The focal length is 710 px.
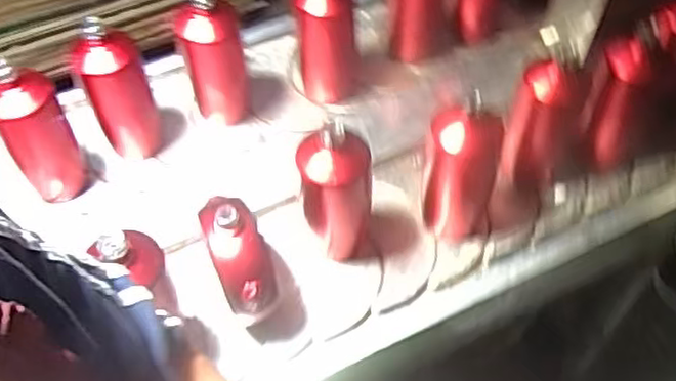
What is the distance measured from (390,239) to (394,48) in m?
0.301

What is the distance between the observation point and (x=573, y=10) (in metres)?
0.969

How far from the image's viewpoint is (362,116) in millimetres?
967

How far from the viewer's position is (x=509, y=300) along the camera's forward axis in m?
0.836

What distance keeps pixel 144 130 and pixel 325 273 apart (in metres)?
0.314

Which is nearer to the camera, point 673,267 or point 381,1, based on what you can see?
point 381,1

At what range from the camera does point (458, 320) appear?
813mm

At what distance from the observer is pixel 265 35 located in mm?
1046

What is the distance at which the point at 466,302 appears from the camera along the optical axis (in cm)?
81.0

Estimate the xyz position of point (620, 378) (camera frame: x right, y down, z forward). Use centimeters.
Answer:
(58.0, 38.6, 146.4)

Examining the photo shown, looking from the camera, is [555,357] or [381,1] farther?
[555,357]

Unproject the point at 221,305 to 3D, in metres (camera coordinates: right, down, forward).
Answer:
(-0.135, 0.134, 0.827)

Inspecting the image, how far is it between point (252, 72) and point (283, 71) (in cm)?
4.4

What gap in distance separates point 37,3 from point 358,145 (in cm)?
116.3

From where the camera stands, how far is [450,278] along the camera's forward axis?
832mm

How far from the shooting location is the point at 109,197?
91.1cm

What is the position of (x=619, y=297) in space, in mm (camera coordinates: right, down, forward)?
(478, 182, 1212)

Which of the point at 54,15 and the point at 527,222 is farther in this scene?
the point at 54,15

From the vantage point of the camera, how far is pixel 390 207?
88.3 cm

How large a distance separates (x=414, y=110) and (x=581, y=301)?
511mm

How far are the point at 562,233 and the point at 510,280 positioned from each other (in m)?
0.097

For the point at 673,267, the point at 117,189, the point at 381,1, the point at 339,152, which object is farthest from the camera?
the point at 673,267

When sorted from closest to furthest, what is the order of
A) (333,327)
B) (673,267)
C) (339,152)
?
1. (339,152)
2. (333,327)
3. (673,267)
